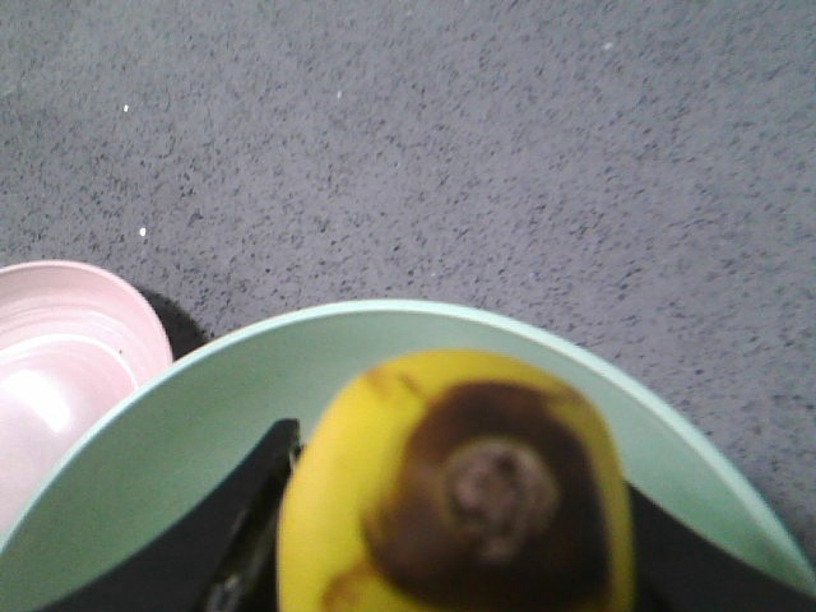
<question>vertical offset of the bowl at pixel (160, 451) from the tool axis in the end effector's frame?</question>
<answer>It's 0.039 m down.</answer>
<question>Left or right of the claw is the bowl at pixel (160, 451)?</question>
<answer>From what I can see, left.</answer>
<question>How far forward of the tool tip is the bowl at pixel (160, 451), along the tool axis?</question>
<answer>Around 0.060 m to go.</answer>
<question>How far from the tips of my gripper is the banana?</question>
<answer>0.050 m from the fingertips.</answer>
